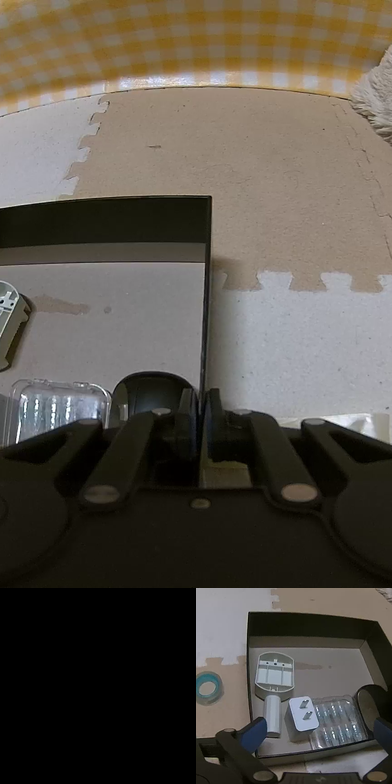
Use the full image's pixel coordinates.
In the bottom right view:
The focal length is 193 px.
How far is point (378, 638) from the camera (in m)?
0.286
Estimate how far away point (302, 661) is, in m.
0.283
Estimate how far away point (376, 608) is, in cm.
45.5
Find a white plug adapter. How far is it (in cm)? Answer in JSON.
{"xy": [304, 715], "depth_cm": 18.9}
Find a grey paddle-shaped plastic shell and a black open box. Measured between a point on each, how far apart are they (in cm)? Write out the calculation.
Grey paddle-shaped plastic shell: at (274, 676), depth ≈ 23.7 cm
Black open box: at (312, 620), depth ≈ 25.9 cm
Offset across the image ≈ 9.1 cm
Depth offset = 25.9 - 23.7 = 2.2 cm
Distance = √(offset across the image² + depth offset²) = √(9.1² + 2.2²) = 9.4 cm
